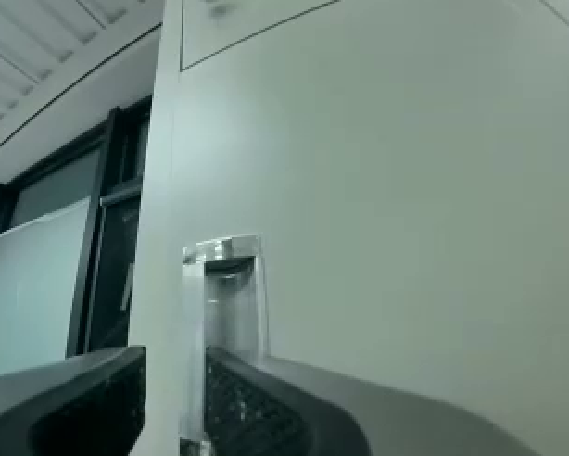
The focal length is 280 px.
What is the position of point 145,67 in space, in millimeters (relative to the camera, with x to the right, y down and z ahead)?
(-723, -924, 1294)

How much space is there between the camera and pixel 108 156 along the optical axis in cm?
130.7

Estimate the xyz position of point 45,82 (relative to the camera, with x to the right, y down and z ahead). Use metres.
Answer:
(-1.622, -1.073, 1.332)

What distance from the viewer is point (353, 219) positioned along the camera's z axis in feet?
0.44

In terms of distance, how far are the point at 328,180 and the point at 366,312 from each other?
6.3 centimetres

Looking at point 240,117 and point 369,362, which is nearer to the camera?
point 369,362

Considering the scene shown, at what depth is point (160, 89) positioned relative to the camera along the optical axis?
0.22 metres

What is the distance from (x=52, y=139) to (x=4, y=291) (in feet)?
4.13

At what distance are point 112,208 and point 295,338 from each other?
1372mm

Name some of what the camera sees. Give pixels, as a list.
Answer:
- pale grey locker door [445,212]

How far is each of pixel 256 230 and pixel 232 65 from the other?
5.56 inches

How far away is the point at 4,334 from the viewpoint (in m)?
1.18

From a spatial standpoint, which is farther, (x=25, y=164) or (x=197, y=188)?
(x=25, y=164)

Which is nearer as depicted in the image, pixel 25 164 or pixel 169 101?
pixel 169 101

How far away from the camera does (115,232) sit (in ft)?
3.94

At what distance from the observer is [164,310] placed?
14.0 cm

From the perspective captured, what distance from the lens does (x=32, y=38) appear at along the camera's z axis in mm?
1036

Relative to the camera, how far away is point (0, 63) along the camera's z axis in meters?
1.05
